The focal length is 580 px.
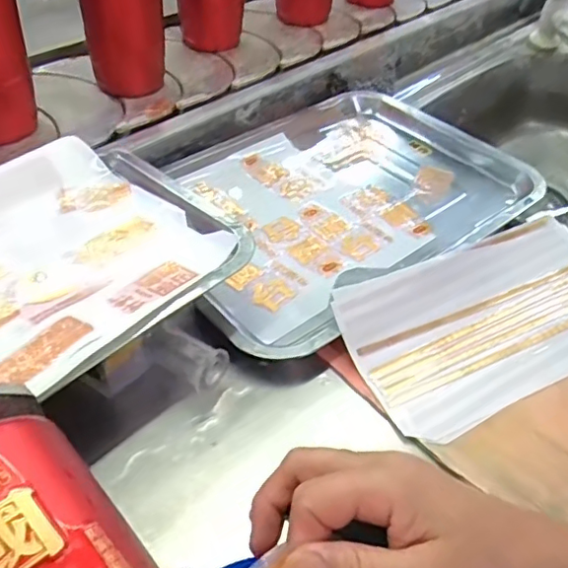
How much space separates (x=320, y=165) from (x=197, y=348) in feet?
0.90

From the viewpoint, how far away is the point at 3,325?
36.8cm

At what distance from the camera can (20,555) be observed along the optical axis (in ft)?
0.62

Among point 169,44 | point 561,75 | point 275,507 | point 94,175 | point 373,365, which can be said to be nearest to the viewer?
point 275,507

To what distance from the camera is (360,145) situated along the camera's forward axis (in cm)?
61.8

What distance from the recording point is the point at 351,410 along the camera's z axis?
1.274ft

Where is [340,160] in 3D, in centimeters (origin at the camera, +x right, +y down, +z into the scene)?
(5.8, -12.7, 59.6)

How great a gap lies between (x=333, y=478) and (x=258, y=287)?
238mm

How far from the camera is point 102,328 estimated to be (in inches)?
13.91

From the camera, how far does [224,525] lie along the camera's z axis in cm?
33.0

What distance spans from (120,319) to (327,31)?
576 mm

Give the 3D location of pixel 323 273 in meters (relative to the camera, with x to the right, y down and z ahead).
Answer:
(0.033, -0.009, 0.479)

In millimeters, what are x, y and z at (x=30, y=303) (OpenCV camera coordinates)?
(-169, 13, 386)

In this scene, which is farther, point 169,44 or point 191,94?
point 169,44

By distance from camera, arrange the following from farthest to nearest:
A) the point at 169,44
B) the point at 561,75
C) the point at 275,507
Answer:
the point at 561,75 > the point at 169,44 > the point at 275,507

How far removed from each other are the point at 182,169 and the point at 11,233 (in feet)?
0.66

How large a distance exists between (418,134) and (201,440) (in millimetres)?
415

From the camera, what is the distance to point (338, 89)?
2.260 feet

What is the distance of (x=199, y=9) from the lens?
70.0 cm

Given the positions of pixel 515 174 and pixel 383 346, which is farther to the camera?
pixel 515 174

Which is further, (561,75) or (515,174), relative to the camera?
(561,75)

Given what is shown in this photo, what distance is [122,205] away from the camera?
0.46m

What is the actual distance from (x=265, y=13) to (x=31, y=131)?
40.4 centimetres
